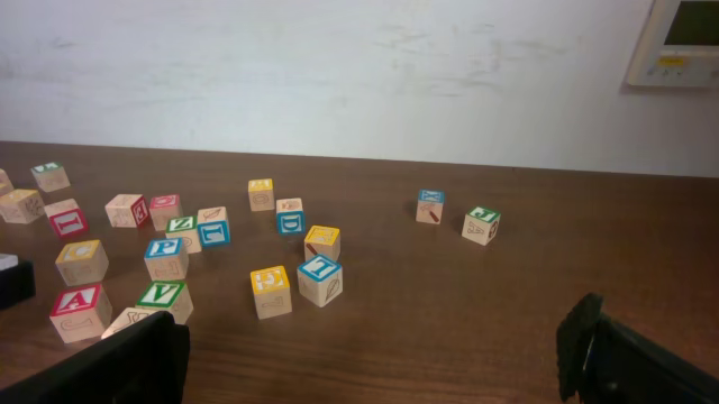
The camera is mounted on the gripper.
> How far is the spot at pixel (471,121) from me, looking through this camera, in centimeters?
Approximately 58.9 cm
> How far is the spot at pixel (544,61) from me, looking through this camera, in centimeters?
Approximately 53.2 cm
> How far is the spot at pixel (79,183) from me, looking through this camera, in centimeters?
Approximately 54.1 cm
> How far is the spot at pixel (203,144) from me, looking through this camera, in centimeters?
Approximately 65.4 cm
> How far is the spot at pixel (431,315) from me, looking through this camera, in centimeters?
Approximately 33.0 cm
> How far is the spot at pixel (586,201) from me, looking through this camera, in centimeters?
Approximately 51.9 cm
